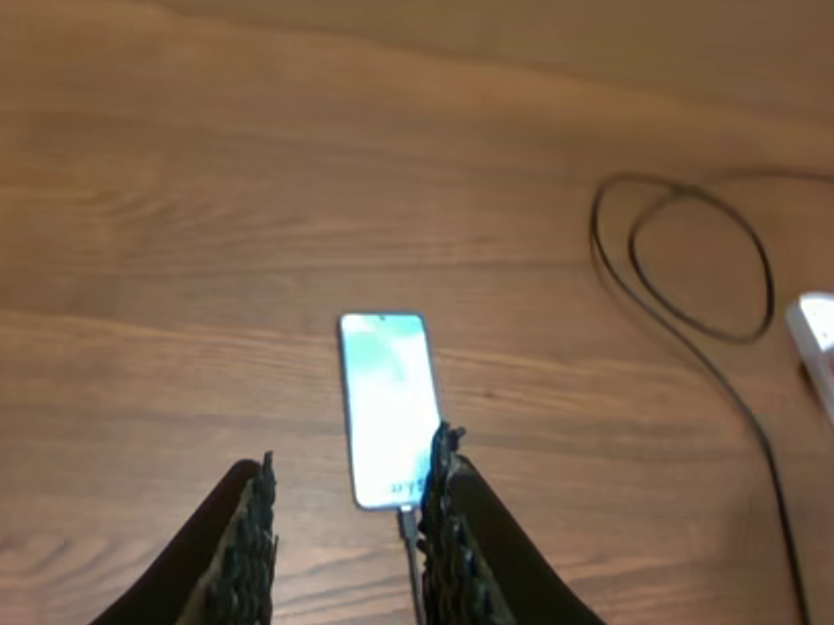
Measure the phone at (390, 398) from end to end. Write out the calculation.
True span ≈ 15.5 cm
Opposite edges: (384, 315), (400, 507)
Span in pixels = √((400 - 384)² + (507 - 315)²) = 193 px
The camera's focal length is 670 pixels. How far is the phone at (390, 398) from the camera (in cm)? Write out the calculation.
Depth = focal length × true span / span in pixels = 670 × 15.5 / 193 = 53.8 cm
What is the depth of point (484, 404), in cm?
55.7
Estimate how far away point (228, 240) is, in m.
0.585
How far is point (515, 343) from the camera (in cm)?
59.3
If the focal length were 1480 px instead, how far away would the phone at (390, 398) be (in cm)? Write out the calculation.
Depth = focal length × true span / span in pixels = 1480 × 15.5 / 193 = 118.9 cm
